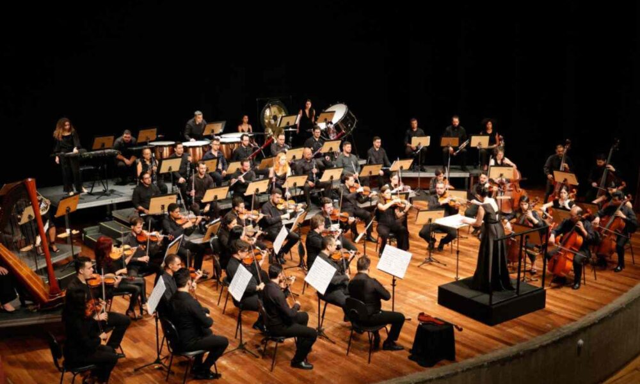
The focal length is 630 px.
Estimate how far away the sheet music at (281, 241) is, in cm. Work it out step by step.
Endpoints: (286, 227), (274, 252)
Physical span ≈ 36.1 cm
Span in pixels = sqrt((286 - 274)^2 + (252 - 227)^2) = 28 px
Distance = focal length * physical span / span in pixels = 630 * 36.1 / 28 = 812.2 cm
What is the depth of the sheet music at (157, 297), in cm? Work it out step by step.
Endpoints: (163, 279), (147, 313)
Physical span ≈ 35.8 cm
Span in pixels = sqrt((163 - 147)^2 + (313 - 279)^2) = 38 px
Distance = focal length * physical span / span in pixels = 630 * 35.8 / 38 = 593.5 cm
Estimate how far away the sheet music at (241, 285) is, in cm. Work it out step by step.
Endpoints: (246, 268), (232, 297)
Physical span ≈ 32.4 cm
Span in pixels = sqrt((246 - 232)^2 + (297 - 268)^2) = 32 px
Distance = focal length * physical span / span in pixels = 630 * 32.4 / 32 = 637.9 cm
